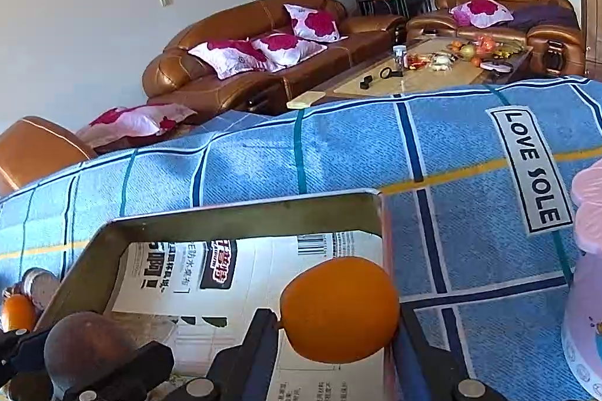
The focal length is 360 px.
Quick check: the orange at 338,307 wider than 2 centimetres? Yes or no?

Yes

